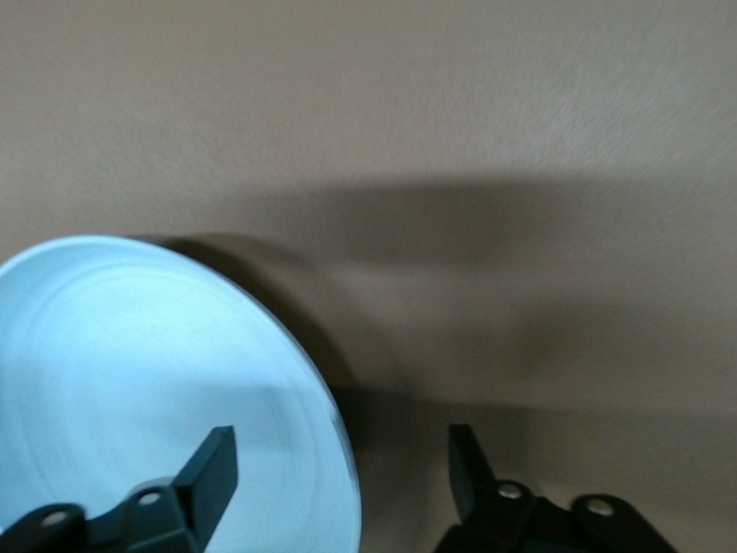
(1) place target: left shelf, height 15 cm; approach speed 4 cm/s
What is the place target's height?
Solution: The place target's height is 15 cm.
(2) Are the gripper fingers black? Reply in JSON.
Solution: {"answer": "yes"}
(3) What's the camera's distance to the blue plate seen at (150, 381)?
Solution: Approximately 21.0 cm.
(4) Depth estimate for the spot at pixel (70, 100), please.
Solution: Approximately 20.0 cm.
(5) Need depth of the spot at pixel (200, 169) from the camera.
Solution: Approximately 18.7 cm.
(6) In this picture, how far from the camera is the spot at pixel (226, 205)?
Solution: Approximately 18.7 cm.
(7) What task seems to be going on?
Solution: Possibly picking up or placing a dish
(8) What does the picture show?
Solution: A pale blue, round, plate-like object rests on a plain brownish surface, with two black gripper fingers at the bottom edge and soft shadows across the surface.
